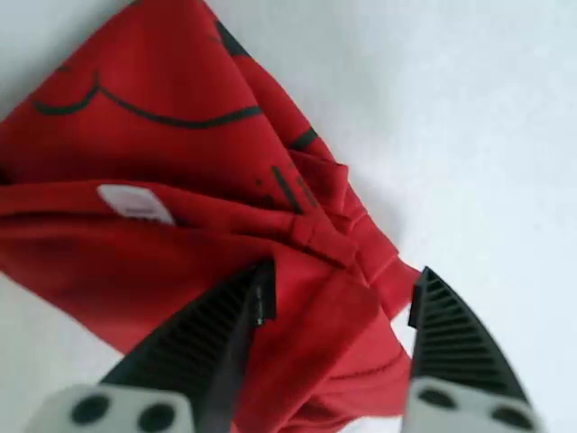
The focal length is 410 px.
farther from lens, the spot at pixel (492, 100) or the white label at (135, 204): The spot at pixel (492, 100)
